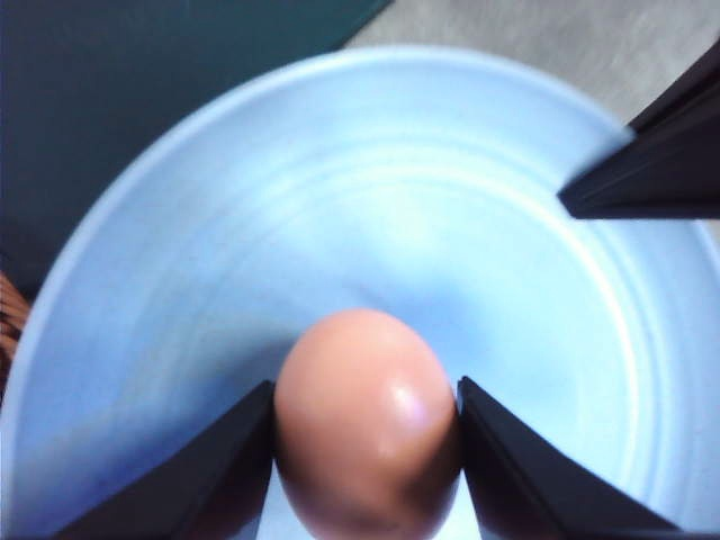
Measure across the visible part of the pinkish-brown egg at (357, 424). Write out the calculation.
Physical size ≈ 3.9 cm
Endpoints: (276, 425), (457, 423)
Apparent size = √((457 − 276)² + (425 − 423)²) = 181 px
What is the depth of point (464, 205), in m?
0.16
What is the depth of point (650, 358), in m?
0.16
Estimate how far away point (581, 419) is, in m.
0.15
